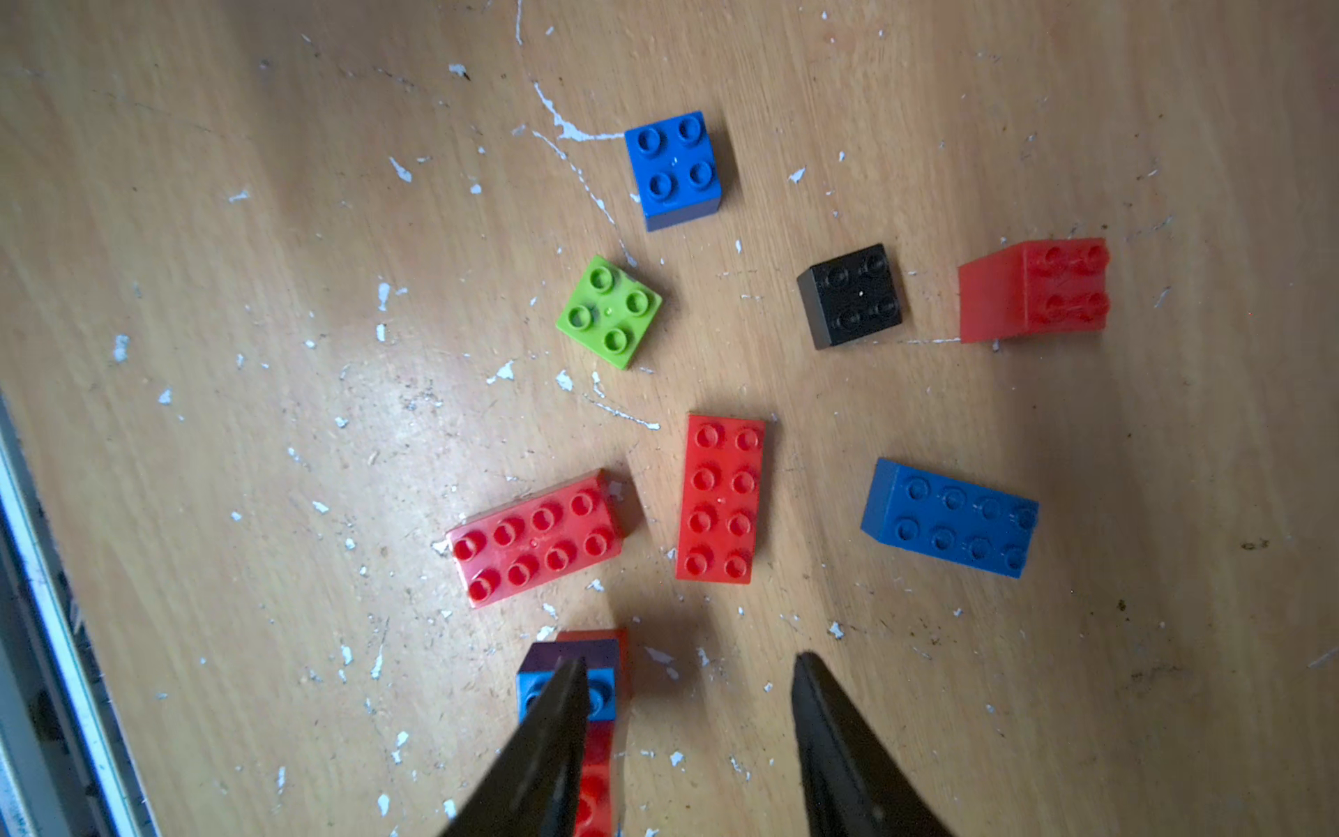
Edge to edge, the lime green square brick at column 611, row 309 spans 0.03 metres.
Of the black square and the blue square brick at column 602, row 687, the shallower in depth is the blue square brick.
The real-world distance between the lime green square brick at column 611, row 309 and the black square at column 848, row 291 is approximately 0.09 metres.
